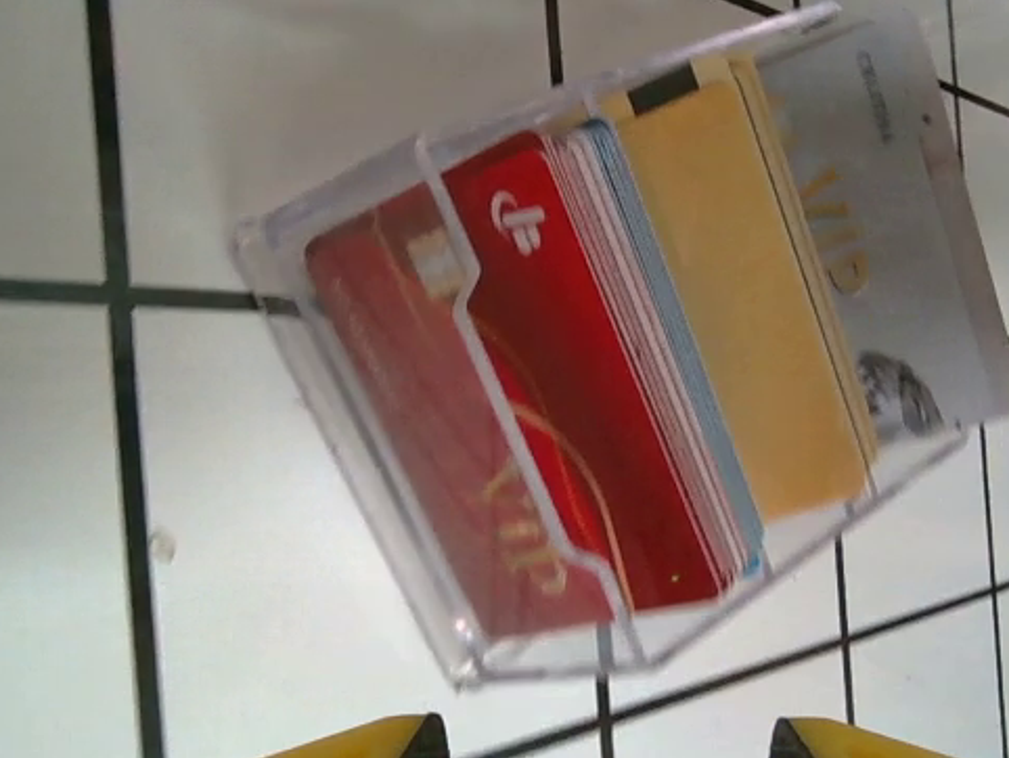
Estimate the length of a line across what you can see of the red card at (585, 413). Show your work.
Actual size ≈ 8.5 cm
Edges: (476, 160), (668, 604)
Size in the image = √((668 - 476)² + (604 - 160)²) = 484 px
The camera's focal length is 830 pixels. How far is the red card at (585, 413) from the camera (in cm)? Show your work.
Depth = focal length × actual size / size in the image = 830 × 8.5 / 484 = 14.6 cm
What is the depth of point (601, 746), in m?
0.204
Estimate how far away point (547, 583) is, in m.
0.159
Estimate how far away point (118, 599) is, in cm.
14.2
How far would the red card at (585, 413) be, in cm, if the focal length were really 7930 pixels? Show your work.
Depth = focal length × actual size / size in the image = 7930 × 8.5 / 484 = 139.3 cm
